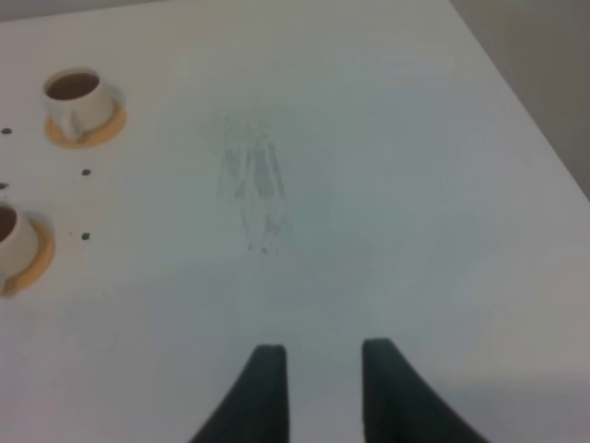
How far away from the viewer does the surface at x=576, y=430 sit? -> Its depth is about 98 mm.
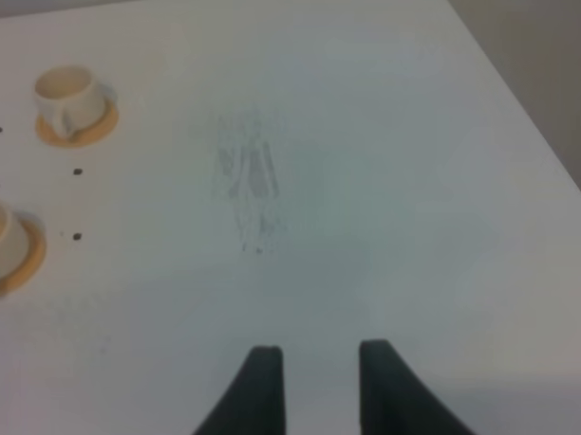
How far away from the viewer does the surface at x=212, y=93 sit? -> Its depth is about 494 mm.
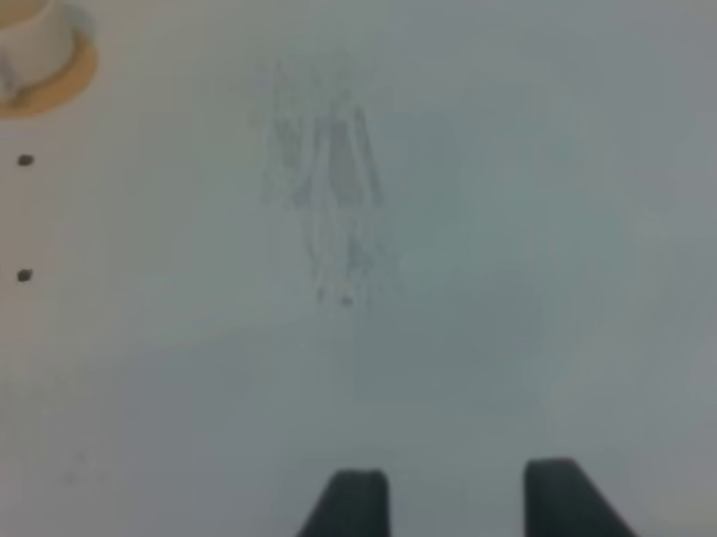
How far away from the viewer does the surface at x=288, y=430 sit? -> Its depth is about 347 mm.
